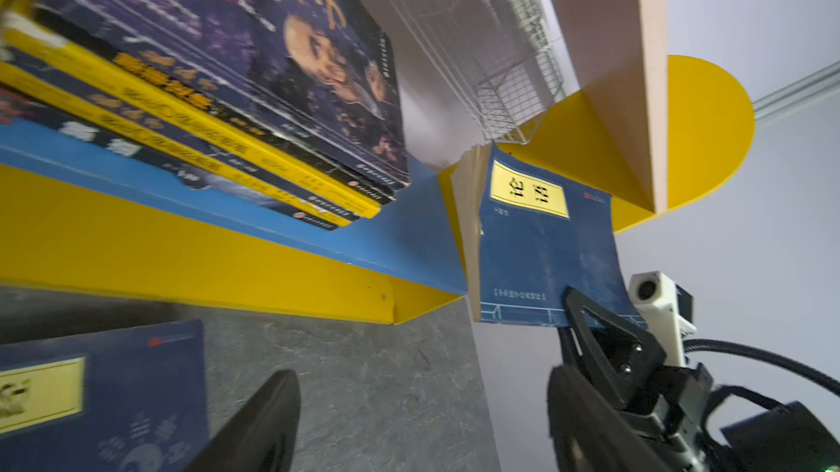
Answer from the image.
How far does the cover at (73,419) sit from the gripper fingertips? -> 25.7 cm, roughly.
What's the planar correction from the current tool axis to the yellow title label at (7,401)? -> It's 22.9 cm left and 9.9 cm down in the gripper's frame.
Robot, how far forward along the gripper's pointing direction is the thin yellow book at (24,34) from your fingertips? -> About 7.8 cm, forward only.
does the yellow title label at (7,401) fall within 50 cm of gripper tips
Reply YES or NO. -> YES.
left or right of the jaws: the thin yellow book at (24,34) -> I'm going with left.
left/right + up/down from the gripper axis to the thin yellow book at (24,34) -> In the gripper frame, pointing the fingers straight at the thin yellow book at (24,34) calls for a shift of 14.2 cm left and 7.8 cm up.
